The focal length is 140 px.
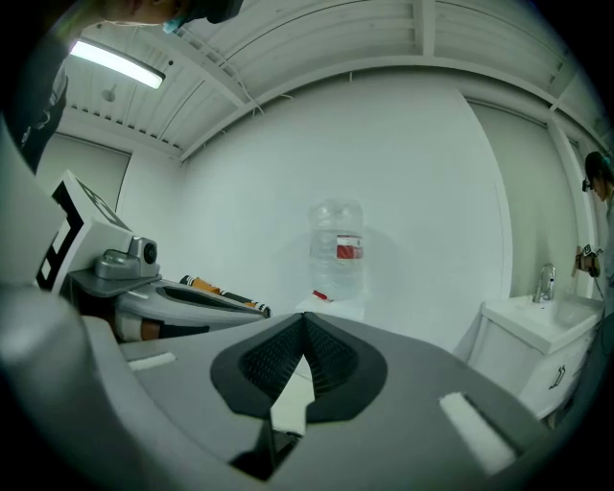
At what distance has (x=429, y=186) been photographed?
26.21 inches

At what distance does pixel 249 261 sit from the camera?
3.944 feet

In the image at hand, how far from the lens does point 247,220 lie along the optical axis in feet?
4.120

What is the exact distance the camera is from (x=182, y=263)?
1.818 metres

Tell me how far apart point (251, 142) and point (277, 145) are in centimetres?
43.2

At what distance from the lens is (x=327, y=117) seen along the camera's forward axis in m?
0.992

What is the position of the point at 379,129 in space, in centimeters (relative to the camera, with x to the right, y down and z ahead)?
(52.8, -80.2, 80.5)

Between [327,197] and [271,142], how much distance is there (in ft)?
2.869

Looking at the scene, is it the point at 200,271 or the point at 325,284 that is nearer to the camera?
the point at 325,284

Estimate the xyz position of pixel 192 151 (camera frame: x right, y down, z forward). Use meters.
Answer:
(-1.999, -1.636, 1.929)

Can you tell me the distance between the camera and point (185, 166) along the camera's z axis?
2.196 metres

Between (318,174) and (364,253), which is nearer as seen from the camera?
(364,253)

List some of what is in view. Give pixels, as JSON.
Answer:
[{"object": "water dispenser", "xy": [338, 251]}]

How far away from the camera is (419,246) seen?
67.8 centimetres

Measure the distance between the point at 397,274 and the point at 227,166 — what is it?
1.983 metres

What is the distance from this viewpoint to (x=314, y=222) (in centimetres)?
69.8

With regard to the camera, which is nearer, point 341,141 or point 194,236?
point 341,141

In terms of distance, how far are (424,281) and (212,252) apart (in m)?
1.889
